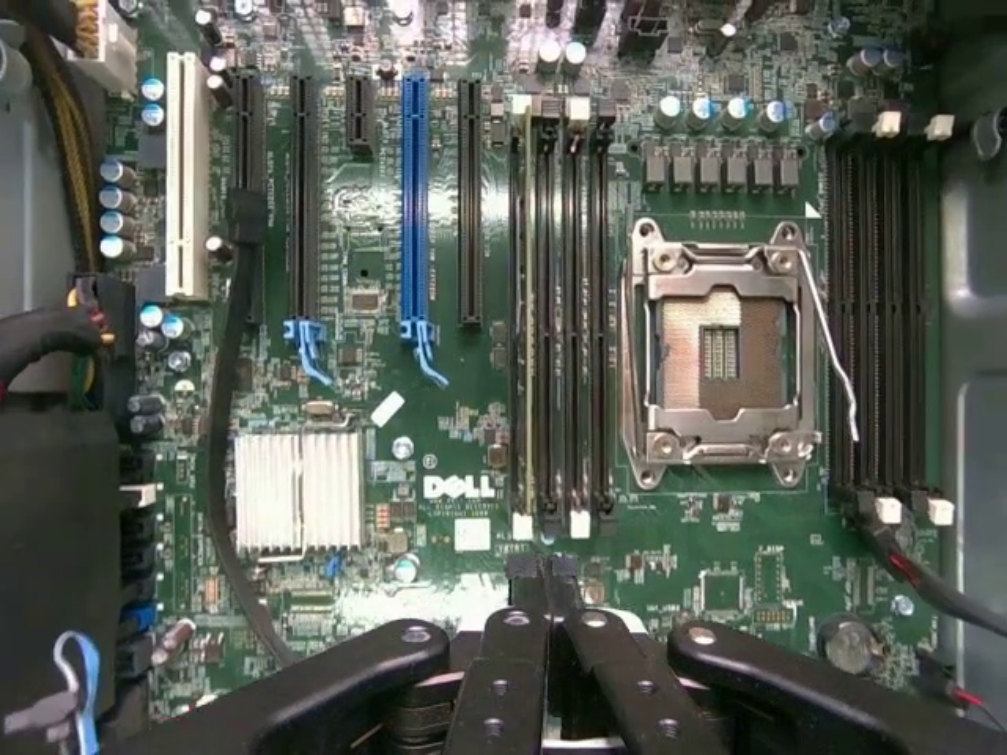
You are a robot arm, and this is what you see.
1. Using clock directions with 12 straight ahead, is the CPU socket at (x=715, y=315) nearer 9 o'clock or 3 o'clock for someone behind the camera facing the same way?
3 o'clock
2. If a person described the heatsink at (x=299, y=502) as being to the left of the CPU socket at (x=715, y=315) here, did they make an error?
no
